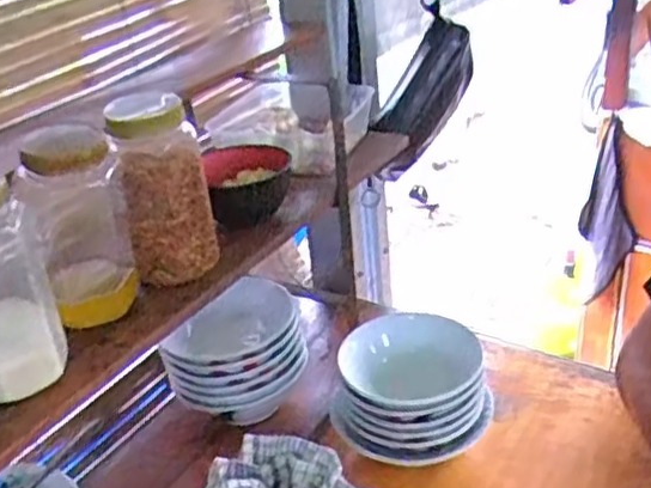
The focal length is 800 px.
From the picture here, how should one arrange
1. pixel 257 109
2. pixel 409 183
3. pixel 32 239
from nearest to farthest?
pixel 32 239, pixel 257 109, pixel 409 183

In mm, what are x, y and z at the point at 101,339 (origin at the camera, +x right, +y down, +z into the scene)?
(-182, 77, 654)

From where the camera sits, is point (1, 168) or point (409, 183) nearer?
point (1, 168)

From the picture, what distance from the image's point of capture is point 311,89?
3.073ft

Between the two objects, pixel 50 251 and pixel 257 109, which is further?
pixel 257 109

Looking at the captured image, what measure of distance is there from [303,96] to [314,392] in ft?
1.29

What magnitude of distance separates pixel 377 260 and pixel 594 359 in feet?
3.48

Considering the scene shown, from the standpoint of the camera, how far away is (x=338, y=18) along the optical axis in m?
0.90

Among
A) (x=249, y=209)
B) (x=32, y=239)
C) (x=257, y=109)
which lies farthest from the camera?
(x=257, y=109)

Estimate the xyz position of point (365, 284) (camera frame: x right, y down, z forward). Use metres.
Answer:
(0.057, 0.057, 1.145)

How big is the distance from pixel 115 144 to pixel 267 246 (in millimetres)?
199

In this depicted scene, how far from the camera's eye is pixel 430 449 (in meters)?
0.84

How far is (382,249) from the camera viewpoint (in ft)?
3.74

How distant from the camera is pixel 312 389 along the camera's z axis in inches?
41.91

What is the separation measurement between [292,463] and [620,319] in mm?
1235

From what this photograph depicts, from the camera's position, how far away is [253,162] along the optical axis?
0.81 m

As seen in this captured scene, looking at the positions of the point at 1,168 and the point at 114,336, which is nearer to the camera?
the point at 1,168

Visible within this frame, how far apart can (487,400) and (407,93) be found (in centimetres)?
37.4

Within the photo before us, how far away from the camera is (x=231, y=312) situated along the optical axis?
3.071 ft

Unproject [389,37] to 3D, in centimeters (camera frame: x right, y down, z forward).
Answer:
(8.7, -28.0, 107.9)

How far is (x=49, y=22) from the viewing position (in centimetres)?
83.7

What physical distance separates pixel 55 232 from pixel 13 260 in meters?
0.07

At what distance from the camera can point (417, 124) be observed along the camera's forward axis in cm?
100.9
